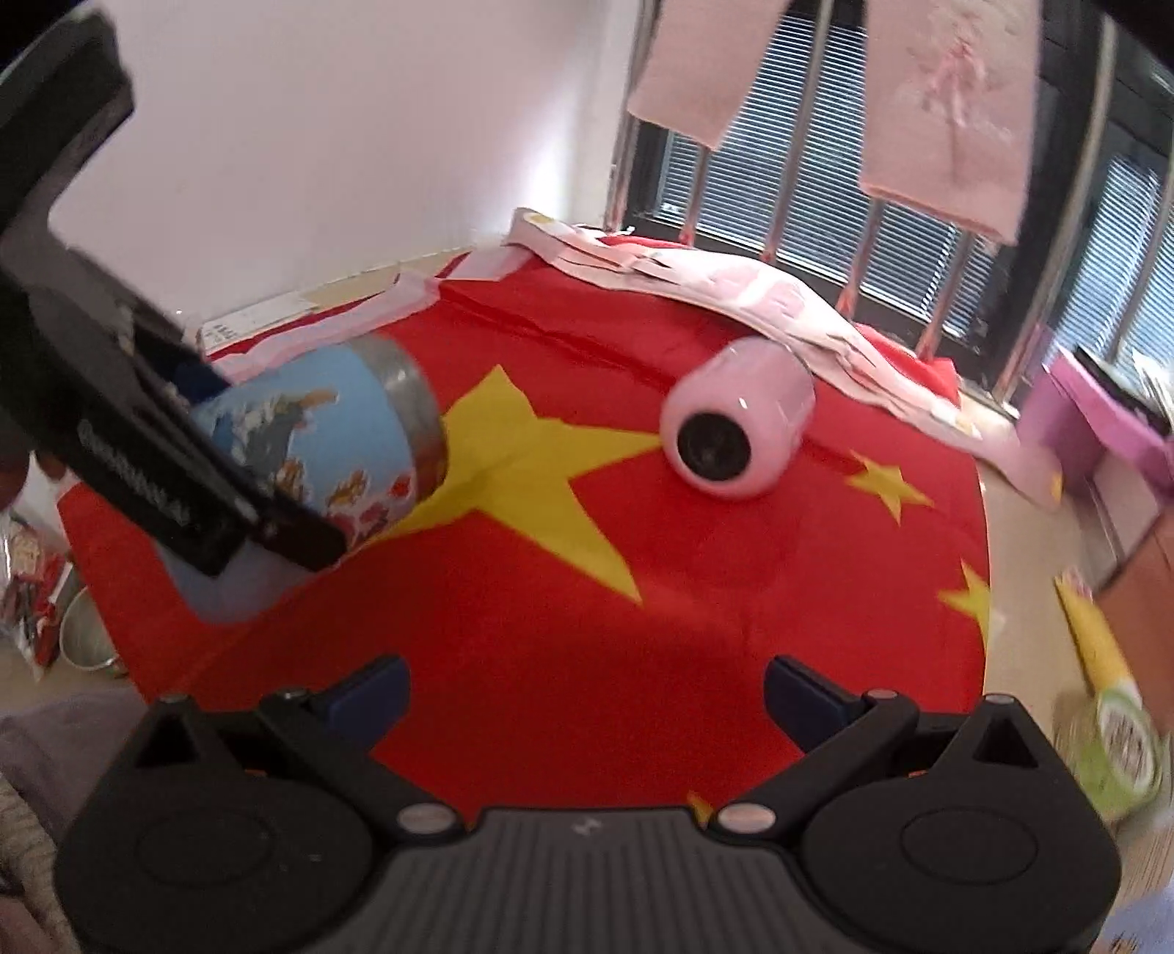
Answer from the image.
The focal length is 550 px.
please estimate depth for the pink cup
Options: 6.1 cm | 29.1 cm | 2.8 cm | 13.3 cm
29.1 cm

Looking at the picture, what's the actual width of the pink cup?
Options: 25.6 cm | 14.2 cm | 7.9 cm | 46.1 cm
7.9 cm

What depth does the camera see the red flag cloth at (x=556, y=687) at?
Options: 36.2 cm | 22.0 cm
22.0 cm

